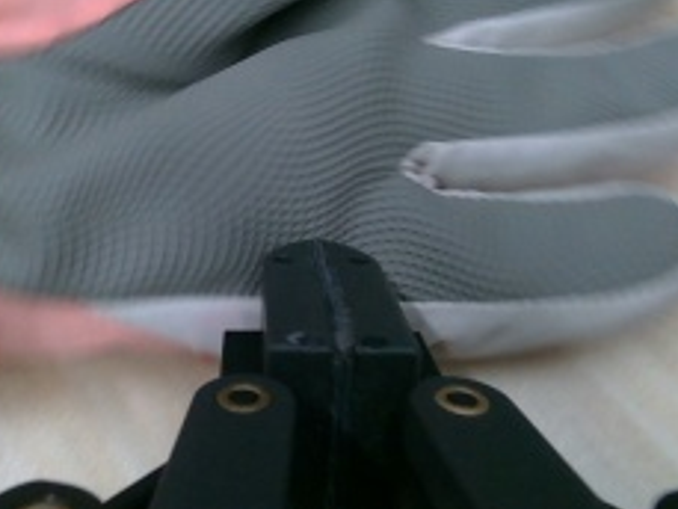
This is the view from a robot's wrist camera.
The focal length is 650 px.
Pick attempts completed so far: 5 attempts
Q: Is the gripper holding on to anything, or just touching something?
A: Its closed black jaws are at the edge of a glove, seemingly touching it or just above it.
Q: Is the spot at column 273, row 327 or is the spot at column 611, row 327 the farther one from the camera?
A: spot at column 611, row 327
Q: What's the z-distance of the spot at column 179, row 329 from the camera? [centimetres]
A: 9.3
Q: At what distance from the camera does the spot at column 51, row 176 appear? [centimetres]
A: 8.6
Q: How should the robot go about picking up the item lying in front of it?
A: Pinch a fold of the soft fabric gently and lift slowly so it doesn't slip or snag.
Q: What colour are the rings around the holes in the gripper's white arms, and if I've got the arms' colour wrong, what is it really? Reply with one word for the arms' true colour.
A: Black
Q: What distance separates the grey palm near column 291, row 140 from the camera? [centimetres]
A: 9.4
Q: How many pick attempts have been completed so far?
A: So far, 5 attempts have been completed.
